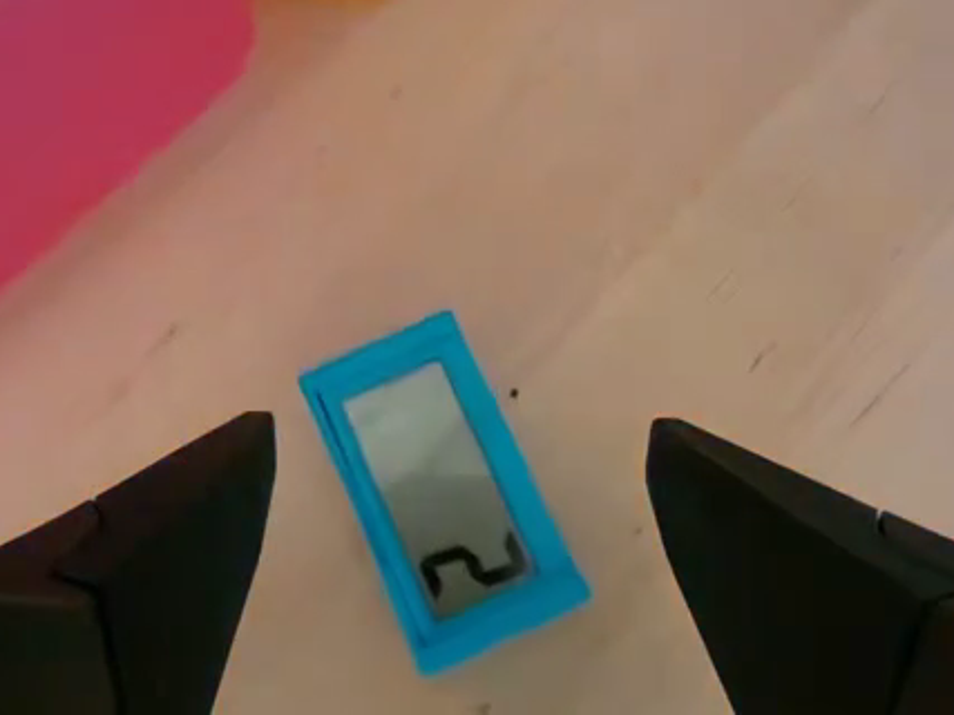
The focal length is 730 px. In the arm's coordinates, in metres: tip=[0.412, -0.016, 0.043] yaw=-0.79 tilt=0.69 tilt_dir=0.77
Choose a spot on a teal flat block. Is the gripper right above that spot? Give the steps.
Teal flat block: at (439, 497)
Spot straight below the gripper: (439, 479)
Gap right in the picture ≈ -0.001 m
Gap up in the picture ≈ -0.004 m
Picture right, in the arm's axes = (cos(yaw), sin(yaw)) = (cos(-0.79), sin(-0.79)) = (0.704, -0.710)
Picture up, in the arm's axes = (-sin(yaw), cos(yaw)) = (0.710, 0.704)
Move = gap right * picture right + gap up * picture up = -0.001 * (0.704, -0.710) + (-0.004) * (0.710, 0.704) = (-0.004, -0.002) m
New position = tip + move = (0.412, -0.016) + (-0.004, -0.002) = (0.408, -0.018) m
Distance to move = sqrt((-0.004)^2 + (-0.002)^2) = 0.004 m
Lined up (within 0.02 m)? 0.004 < 0.02, so yes
